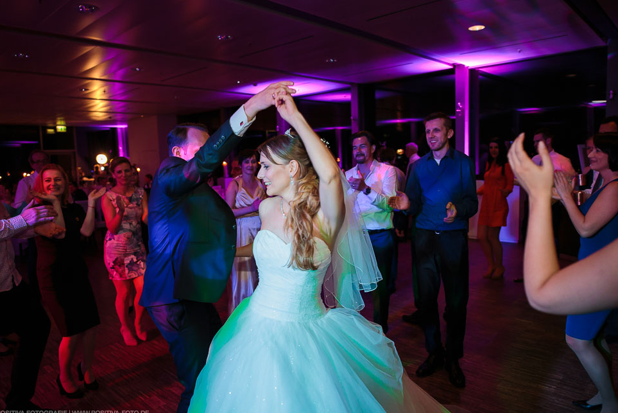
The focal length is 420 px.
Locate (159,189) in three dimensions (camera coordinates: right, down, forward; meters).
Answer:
(-0.72, -0.08, 2.01)

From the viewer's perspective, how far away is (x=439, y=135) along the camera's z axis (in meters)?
2.96

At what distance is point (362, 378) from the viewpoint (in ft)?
5.57

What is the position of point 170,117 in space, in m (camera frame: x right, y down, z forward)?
(-4.81, -3.09, 14.56)

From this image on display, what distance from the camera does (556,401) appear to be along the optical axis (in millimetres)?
2580

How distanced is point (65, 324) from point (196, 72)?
6.32 metres

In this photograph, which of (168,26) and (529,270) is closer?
(529,270)

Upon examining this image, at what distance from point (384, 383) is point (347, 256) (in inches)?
22.5

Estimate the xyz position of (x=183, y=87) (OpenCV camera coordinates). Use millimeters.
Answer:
(-2876, -2728, 9650)

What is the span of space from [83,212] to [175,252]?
1507 mm

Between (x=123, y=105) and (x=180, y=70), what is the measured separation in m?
5.06

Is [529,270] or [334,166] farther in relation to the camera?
[334,166]

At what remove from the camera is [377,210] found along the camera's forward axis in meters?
3.47

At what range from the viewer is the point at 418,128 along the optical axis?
11255mm

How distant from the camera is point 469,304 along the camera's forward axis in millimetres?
4375

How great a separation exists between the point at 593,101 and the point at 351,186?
7218mm

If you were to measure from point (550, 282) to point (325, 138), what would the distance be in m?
12.2

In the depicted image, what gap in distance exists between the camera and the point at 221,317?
13.7 feet

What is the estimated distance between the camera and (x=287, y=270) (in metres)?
1.75

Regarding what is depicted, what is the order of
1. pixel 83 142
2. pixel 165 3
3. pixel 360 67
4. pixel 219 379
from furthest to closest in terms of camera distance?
1. pixel 83 142
2. pixel 360 67
3. pixel 165 3
4. pixel 219 379

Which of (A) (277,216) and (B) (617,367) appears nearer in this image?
(A) (277,216)

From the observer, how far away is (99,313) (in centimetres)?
449

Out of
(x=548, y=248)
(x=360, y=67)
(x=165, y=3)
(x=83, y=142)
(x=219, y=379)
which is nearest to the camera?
(x=548, y=248)
